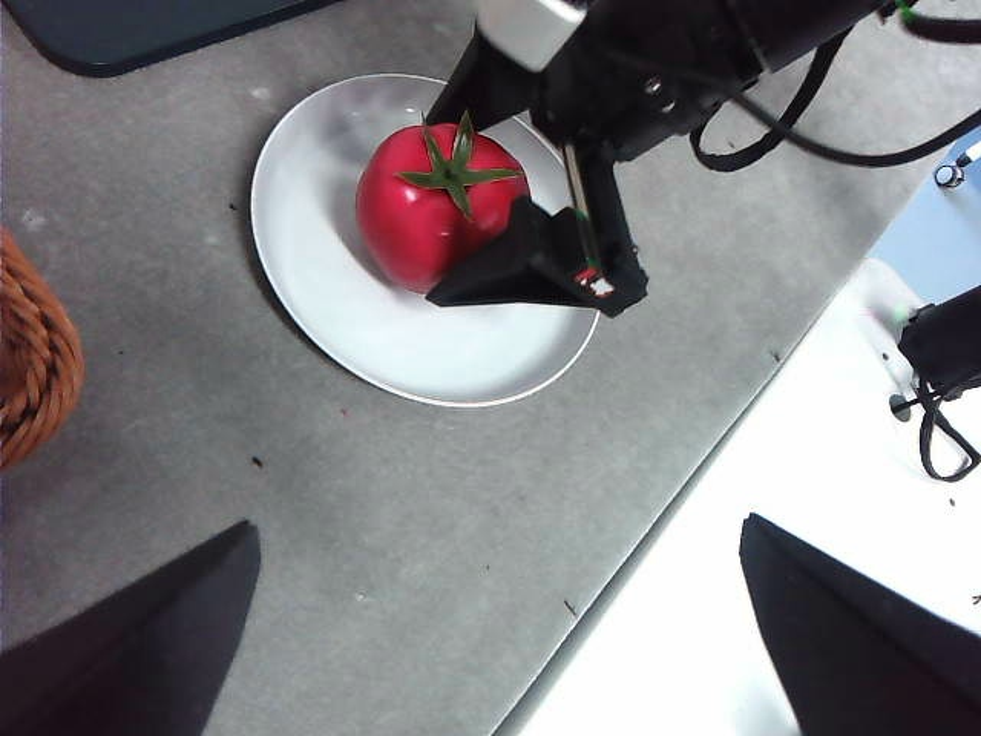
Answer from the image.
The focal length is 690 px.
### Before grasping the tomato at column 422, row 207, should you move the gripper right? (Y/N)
N

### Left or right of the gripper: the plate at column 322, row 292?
left

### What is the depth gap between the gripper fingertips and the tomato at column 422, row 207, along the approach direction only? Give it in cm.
20.1 centimeters

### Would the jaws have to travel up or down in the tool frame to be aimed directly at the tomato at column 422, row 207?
up

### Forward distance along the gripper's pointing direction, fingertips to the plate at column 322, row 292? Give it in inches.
8.4 inches

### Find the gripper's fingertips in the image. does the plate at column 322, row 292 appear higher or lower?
higher

